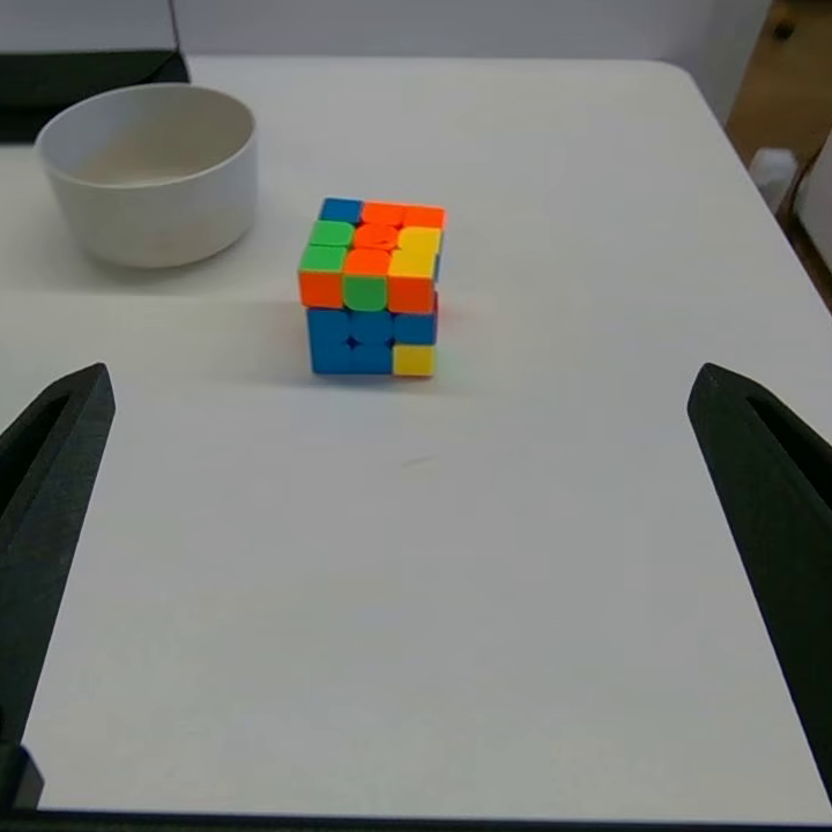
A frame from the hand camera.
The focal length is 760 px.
Edge to edge, how wide is the colour cube (centimeters)? -> 5.7
